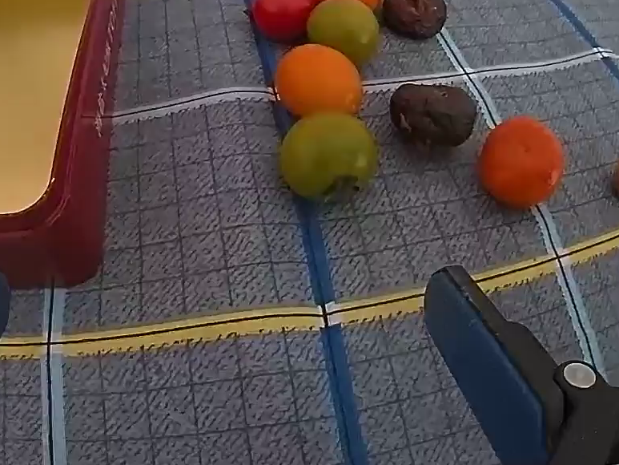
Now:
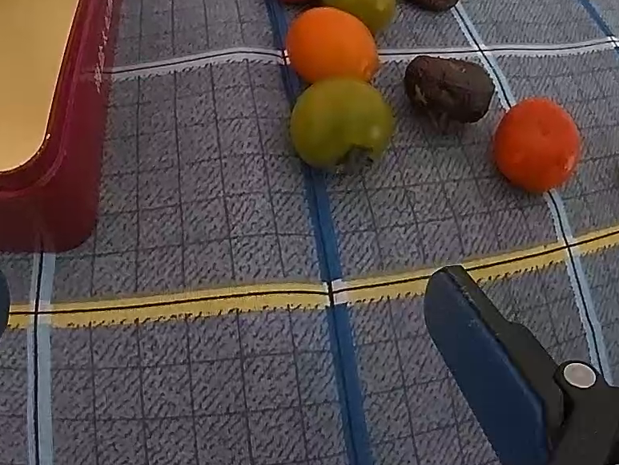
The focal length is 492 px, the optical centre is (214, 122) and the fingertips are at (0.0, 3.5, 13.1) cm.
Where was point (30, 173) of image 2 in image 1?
[37, 214]
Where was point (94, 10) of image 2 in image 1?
[93, 58]
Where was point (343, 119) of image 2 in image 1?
[328, 151]
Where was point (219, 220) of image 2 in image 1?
[217, 251]
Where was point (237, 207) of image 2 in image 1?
[233, 239]
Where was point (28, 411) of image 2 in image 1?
[43, 435]
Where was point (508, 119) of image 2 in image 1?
[492, 140]
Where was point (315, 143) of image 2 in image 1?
[303, 176]
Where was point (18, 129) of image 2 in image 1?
[26, 173]
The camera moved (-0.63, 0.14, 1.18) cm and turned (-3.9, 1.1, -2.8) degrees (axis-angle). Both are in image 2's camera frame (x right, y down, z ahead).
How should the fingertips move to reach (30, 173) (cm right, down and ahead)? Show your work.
Same point in image 1: (37, 214)
Lens distortion: small
Corrected for the turn = (37, 214) rotated by (3.9, -1.1, 2.8) degrees = (25, 171)
Parallax in x = 25 - 30 = -5 px, too small to triangulate
Estimated depth ≈ 13.0 cm
Right of the camera ≈ -5.1 cm
Down from the camera ≈ 1.4 cm
From the fingertips = (right, down, depth) - fingertips = (-5.1, 1.4, 13.0) - (0.0, 3.5, 13.1) = (-5.1, -2.1, -0.1) cm
Would the fingertips close on that exact spot? no
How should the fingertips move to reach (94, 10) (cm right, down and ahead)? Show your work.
Same point in image 1: (93, 58)
Lens distortion: small
Corrected for the turn = (93, 58) rotated by (3.9, -1.1, 2.8) degrees = (86, 17)
Parallax in x = 86 - 94 = -8 px, too small to triangulate
Estimated depth ≈ 18.1 cm
Right of the camera ≈ -4.6 cm
Down from the camera ≈ -4.3 cm
From the fingertips = (right, down, depth) - fingertips = (-4.6, -4.3, 18.1) - (0.0, 3.5, 13.1) = (-4.6, -7.8, 5.0) cm
Would the fingertips close on that exact spot? no
